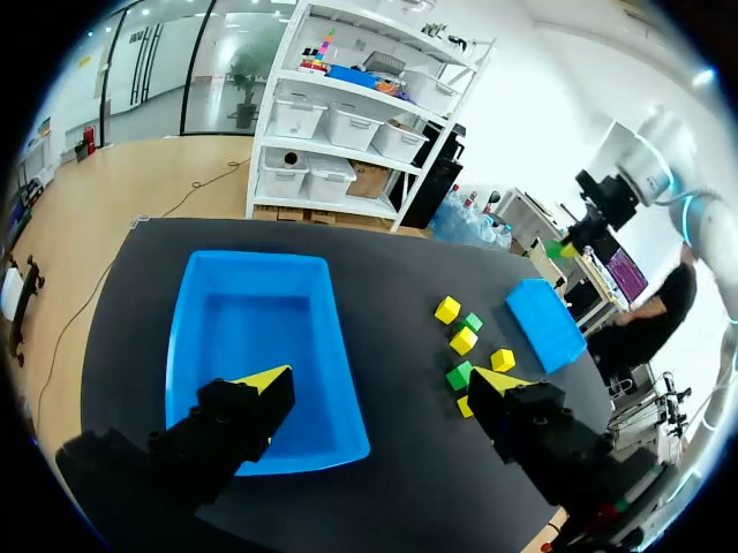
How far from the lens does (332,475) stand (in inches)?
7.47

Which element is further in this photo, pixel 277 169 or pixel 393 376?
pixel 277 169

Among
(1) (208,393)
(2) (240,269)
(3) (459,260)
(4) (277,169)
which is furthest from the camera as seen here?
(4) (277,169)

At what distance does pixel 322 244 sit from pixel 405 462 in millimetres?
358

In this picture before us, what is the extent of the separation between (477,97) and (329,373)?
2.522 m

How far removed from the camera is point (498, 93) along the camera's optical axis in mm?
1643

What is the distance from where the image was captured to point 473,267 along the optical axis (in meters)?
0.579

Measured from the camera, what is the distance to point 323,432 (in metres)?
0.221

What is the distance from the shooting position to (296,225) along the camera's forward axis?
42.0 centimetres

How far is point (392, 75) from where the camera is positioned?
3.704 ft

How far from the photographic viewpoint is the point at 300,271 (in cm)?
29.1

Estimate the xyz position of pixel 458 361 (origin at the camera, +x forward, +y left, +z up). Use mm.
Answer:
(362, -125, -128)

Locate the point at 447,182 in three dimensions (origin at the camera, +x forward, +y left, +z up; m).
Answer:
(1.819, -0.554, 0.812)

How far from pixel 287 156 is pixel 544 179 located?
10.354 feet

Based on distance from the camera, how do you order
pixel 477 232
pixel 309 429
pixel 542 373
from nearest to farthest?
pixel 309 429, pixel 542 373, pixel 477 232

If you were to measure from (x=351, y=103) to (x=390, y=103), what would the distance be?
500 mm

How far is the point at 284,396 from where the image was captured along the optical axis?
0.327 feet

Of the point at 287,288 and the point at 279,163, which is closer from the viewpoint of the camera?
the point at 287,288

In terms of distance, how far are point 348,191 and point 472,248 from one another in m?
1.283

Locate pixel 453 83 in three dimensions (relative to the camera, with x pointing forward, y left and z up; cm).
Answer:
(122.8, -51.7, 139.8)

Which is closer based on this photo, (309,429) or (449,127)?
(309,429)

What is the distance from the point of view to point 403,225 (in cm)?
206.4

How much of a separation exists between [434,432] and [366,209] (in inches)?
63.69
